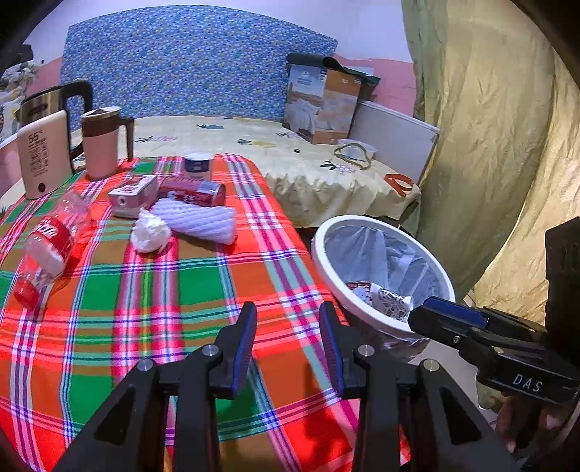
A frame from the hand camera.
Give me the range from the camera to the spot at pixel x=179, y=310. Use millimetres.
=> ~174 millimetres.
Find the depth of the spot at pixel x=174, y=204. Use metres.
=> ~0.235 metres.
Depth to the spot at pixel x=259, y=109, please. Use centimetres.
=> ~133.1 centimetres.
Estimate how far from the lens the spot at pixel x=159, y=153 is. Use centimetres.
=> ~63.9 centimetres.
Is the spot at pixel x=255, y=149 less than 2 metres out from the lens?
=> Yes.
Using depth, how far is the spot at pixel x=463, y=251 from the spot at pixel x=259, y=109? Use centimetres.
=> ~150.3 centimetres.
